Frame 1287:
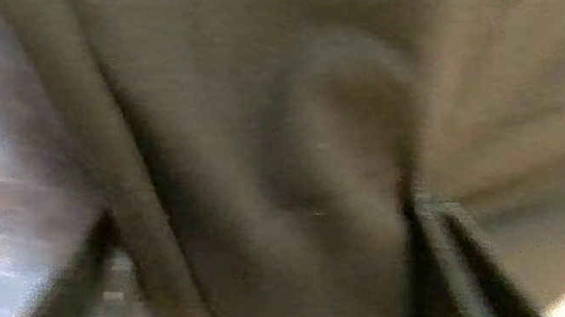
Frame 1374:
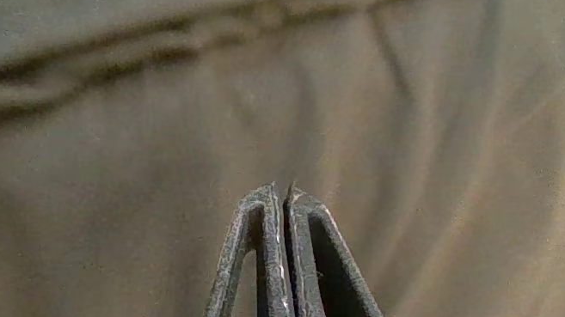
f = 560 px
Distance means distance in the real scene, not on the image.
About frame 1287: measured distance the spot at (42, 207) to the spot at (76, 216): 6 mm
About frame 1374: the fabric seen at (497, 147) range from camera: 189 mm
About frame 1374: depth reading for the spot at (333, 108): 163 mm
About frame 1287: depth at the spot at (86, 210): 97 mm
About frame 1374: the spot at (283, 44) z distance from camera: 158 mm
